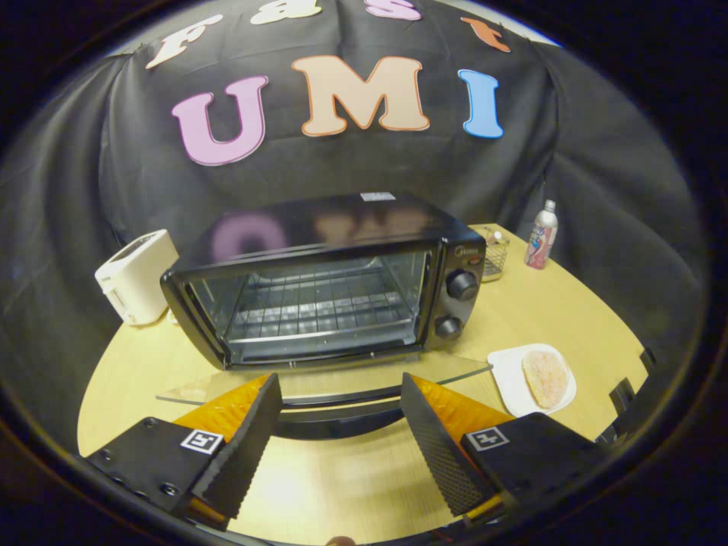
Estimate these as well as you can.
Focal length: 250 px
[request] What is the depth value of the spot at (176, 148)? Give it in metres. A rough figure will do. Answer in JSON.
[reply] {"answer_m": 0.46}
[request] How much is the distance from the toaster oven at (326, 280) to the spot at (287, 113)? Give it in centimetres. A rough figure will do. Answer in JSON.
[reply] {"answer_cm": 51}
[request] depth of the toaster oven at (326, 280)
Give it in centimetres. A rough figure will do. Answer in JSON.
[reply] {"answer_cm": 41}
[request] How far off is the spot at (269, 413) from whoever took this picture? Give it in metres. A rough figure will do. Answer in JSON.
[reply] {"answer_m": 0.10}
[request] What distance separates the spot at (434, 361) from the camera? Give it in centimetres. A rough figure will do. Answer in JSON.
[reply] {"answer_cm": 32}
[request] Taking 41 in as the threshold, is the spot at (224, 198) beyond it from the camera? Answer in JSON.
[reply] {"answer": false}
